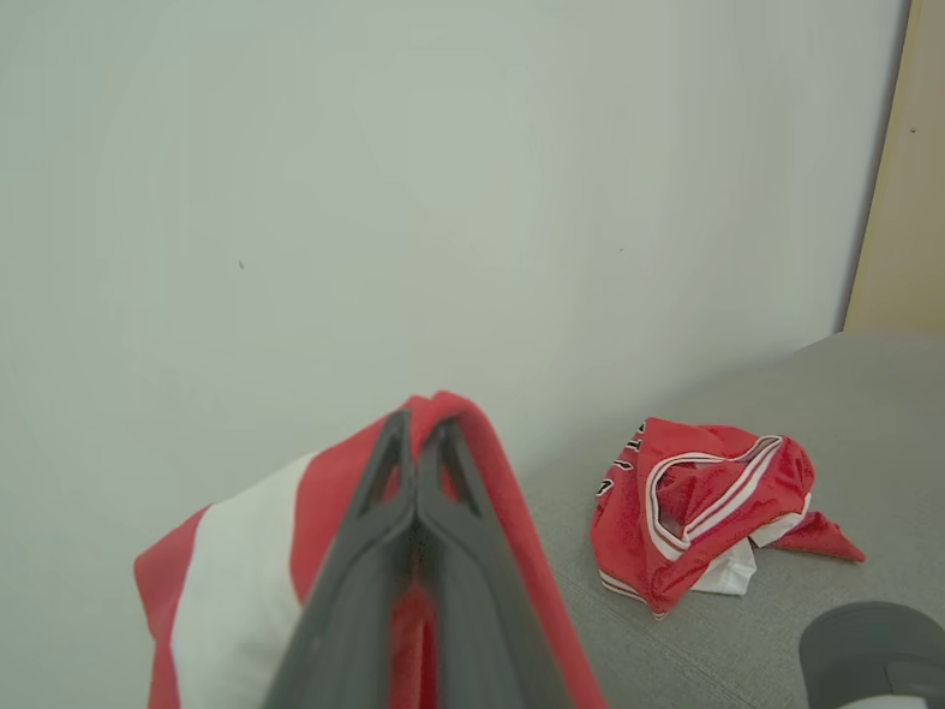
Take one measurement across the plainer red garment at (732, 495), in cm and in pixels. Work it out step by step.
Actual size ≈ 20.0 cm
Opposite edges: (591, 535), (813, 473)
Size in pixels = √((813 − 591)² + (535 − 473)²) = 230 px
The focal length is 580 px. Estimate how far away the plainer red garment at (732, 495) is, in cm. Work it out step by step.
Distance = focal length × actual size ÷ size in pixels = 580 × 20.0 ÷ 230 = 50.4 cm
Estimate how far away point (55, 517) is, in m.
0.502
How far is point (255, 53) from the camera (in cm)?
48.1
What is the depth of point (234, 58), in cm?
47.3
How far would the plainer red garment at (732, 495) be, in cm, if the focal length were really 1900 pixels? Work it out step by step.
Distance = focal length × actual size ÷ size in pixels = 1900 × 20.0 ÷ 230 = 165.2 cm
